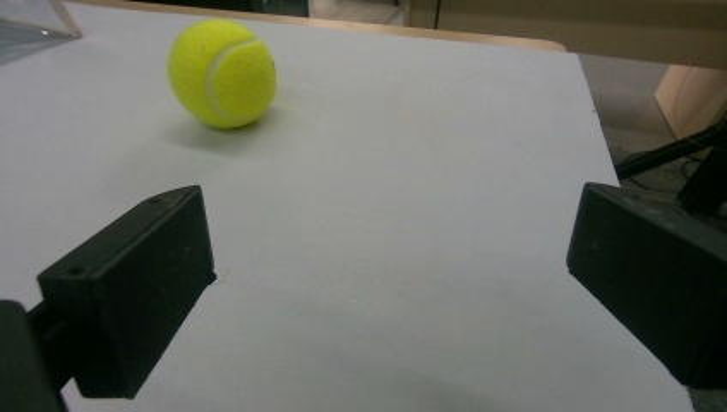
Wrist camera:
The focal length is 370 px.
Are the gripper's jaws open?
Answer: Yes, they are open.
The spot at (492,109) vs the spot at (645,325): is the first one nearer the camera? Reply YES or NO.
Answer: NO
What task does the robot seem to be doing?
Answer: The gripper seems to be getting ready to pick up a ball from the table.
Give me the depth of the ball at (223,74). In centimeters, please. Just the number.
Answer: 21.8
What's the straight distance from the spot at (492,109) over to the ball at (223,74), in centimeters? Just the number.
Answer: 18.9
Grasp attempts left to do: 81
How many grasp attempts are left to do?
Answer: 81 grasp attempts
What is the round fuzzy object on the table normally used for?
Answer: Playing tennis
